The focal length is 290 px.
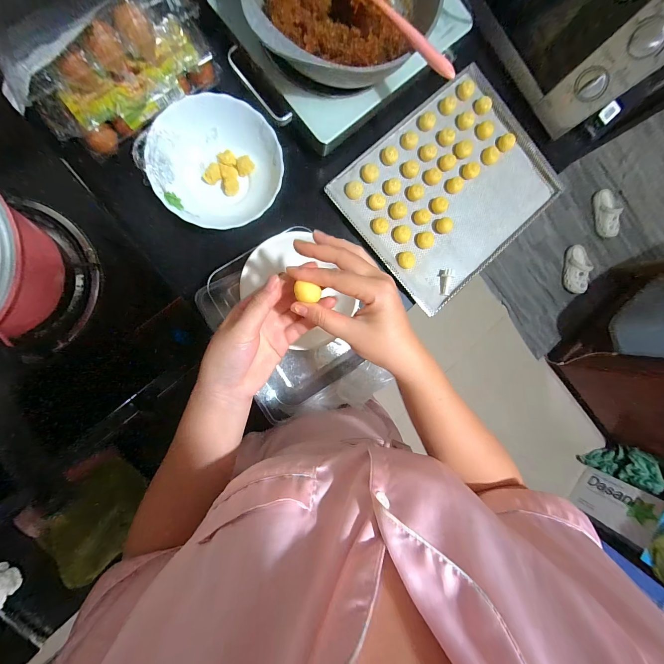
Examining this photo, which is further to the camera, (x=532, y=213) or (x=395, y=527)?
(x=532, y=213)

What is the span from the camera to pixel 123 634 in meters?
0.162

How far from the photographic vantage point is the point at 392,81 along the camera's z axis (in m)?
0.472

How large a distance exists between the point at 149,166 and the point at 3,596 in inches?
26.89

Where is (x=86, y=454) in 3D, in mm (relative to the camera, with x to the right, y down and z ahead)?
(-404, 202, 475)

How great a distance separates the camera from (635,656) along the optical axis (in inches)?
5.67

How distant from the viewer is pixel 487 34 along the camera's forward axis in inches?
22.21

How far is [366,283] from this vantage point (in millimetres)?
244

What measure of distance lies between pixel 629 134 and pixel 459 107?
2.083 metres

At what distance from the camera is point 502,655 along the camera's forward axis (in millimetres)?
145

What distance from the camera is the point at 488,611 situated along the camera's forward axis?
0.157 m

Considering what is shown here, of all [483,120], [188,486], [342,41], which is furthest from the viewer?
[483,120]

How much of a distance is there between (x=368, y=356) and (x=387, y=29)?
0.520 m

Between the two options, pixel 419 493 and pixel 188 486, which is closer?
pixel 419 493

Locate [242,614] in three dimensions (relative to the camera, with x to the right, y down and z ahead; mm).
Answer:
(-51, 160, 163)

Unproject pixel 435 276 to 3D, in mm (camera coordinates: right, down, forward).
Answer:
(201, -109, 560)

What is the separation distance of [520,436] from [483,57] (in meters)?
1.805

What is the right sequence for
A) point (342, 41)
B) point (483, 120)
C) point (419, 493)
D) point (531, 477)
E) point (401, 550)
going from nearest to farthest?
point (401, 550)
point (419, 493)
point (342, 41)
point (483, 120)
point (531, 477)

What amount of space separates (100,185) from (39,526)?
530mm

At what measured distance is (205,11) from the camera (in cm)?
43.1

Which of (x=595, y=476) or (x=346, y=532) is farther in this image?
(x=595, y=476)

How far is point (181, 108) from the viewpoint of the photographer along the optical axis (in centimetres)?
42.9

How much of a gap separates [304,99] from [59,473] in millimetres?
708
